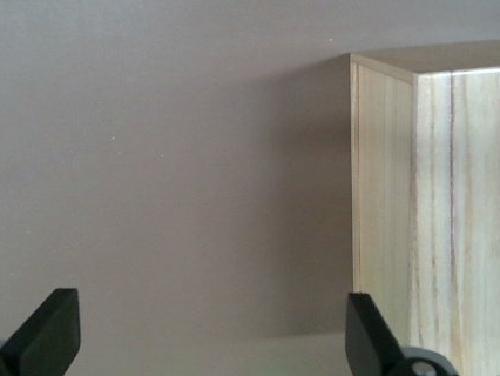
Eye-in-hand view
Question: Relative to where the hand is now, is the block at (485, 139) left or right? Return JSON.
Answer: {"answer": "right"}

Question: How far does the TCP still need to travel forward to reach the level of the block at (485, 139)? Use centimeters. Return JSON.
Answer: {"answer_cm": 22.2}

